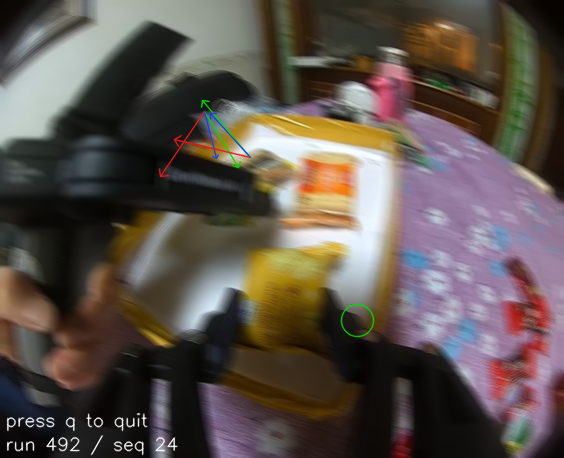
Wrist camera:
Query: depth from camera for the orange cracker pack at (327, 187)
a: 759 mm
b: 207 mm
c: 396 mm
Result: b
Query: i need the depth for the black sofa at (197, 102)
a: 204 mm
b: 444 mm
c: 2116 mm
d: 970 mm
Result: d
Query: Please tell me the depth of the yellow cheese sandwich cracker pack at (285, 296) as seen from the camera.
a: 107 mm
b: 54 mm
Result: a
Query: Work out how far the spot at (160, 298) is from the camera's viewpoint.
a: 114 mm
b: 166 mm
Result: b
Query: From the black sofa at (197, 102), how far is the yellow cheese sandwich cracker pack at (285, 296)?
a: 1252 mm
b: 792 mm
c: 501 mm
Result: a
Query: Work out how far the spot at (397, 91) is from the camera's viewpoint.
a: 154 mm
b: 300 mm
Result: b
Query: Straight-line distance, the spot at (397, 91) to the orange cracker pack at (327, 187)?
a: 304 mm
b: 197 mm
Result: a
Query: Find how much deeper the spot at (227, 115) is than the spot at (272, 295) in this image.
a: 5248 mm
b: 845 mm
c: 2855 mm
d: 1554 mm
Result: b
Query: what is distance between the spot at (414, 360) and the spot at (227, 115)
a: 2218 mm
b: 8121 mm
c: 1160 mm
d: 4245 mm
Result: c
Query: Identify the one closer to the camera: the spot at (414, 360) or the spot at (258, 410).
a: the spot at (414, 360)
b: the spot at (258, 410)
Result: a
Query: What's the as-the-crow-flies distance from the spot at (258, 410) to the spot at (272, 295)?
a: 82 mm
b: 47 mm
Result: a
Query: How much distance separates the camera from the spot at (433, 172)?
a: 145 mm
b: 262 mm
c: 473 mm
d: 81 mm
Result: b
